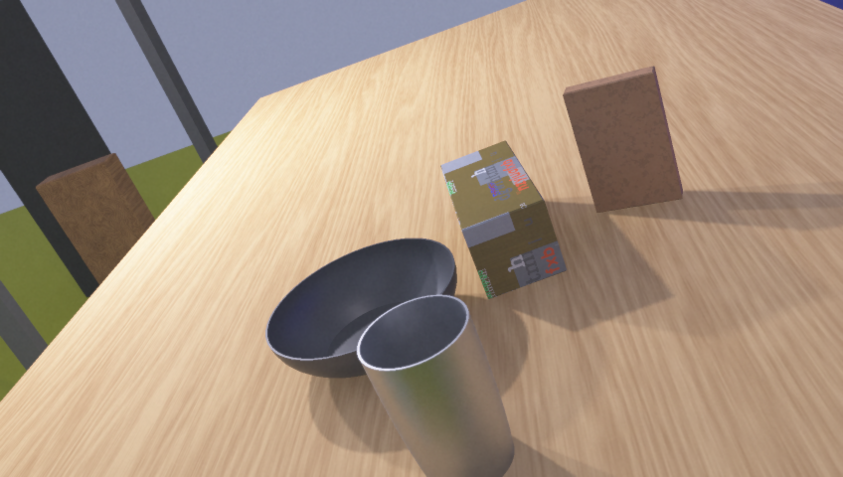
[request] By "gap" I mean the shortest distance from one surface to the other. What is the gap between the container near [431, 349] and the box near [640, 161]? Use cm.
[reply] 19.6
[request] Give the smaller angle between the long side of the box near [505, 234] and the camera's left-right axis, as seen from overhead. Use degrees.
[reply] 85
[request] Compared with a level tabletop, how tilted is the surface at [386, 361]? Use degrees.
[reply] 89
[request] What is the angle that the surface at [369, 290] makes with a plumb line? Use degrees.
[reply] 49
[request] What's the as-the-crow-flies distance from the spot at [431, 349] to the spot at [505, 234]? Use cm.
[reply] 11.7
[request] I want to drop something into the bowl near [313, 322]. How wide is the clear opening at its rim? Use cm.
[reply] 12.1
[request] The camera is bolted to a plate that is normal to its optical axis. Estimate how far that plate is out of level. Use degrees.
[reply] 65
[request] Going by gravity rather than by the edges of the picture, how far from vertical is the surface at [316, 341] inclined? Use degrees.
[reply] 52
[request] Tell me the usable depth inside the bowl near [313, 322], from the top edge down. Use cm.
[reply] 3.3
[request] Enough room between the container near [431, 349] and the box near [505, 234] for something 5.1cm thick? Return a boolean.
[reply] true
